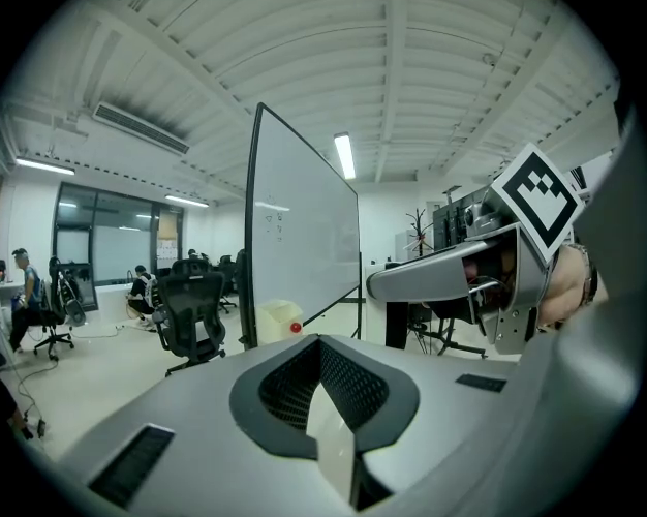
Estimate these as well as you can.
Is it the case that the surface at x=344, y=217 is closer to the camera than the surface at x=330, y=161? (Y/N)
Y

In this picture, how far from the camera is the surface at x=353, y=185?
343 cm

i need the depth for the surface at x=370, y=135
199 cm

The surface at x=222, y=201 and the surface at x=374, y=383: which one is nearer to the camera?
The surface at x=374, y=383

